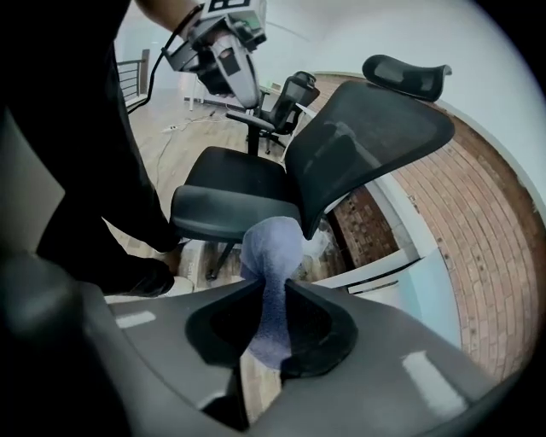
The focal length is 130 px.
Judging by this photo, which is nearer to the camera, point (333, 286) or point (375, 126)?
point (375, 126)

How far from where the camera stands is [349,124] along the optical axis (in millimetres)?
329

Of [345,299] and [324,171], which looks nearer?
[345,299]

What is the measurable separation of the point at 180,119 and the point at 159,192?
5.358 ft

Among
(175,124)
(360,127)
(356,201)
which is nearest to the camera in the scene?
(360,127)

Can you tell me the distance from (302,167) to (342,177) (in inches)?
8.16

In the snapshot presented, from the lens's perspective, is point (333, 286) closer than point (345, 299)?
No

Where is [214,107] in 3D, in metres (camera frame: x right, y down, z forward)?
(-1.319, -2.416, 2.135)

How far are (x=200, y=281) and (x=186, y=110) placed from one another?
2.854 metres

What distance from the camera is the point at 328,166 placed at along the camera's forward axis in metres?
0.376

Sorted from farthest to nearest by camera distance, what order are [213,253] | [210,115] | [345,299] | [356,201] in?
[210,115], [356,201], [213,253], [345,299]

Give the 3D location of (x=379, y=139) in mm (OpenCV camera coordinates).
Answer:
(261, -198, 241)

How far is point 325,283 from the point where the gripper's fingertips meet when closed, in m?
0.586

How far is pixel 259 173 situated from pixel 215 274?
1.887ft

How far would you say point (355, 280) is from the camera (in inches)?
16.70

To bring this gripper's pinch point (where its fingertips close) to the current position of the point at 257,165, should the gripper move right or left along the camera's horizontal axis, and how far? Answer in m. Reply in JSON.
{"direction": "left", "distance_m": 0.083}

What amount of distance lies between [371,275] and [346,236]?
802 millimetres

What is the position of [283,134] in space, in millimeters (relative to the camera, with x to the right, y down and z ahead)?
(113, -1120, 1547)

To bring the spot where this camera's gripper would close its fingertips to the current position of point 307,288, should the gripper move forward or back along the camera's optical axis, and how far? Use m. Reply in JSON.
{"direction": "back", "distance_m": 0.024}

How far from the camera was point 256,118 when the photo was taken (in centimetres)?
54.6

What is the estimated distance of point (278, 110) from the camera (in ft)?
4.060

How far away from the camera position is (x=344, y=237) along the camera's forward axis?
3.698 ft

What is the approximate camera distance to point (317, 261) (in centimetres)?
97.8

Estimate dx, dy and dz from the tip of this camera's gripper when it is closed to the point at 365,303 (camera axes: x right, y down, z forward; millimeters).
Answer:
(54, -8, -54)

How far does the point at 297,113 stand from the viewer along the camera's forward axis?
1.319 meters

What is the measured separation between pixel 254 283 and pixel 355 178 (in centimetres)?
32.9

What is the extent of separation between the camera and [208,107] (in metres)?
2.051
